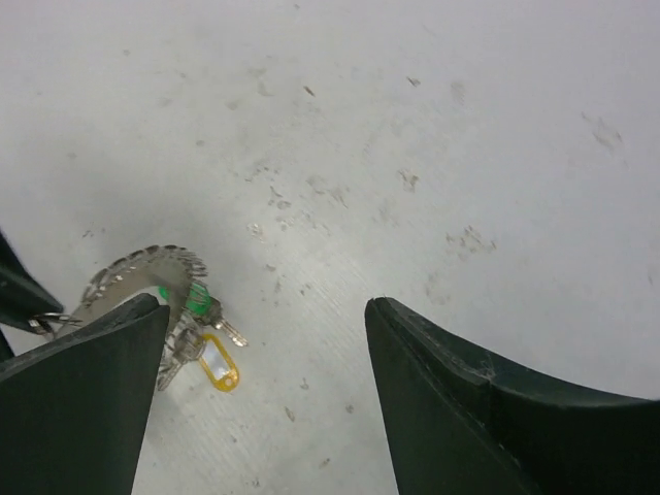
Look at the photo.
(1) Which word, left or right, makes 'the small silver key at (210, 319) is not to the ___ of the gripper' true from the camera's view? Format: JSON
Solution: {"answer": "right"}
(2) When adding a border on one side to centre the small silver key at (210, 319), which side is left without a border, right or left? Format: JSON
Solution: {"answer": "right"}
